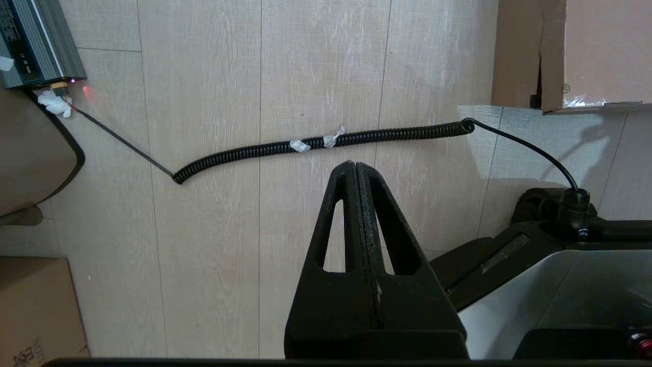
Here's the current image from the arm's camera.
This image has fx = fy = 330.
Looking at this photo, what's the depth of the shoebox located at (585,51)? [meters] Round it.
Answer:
About 0.37 m
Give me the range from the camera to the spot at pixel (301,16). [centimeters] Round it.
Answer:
About 54 cm
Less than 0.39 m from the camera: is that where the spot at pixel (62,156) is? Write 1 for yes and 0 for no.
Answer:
0
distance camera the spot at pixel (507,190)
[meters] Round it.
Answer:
About 0.61 m
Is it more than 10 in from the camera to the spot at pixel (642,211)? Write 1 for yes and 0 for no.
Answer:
1
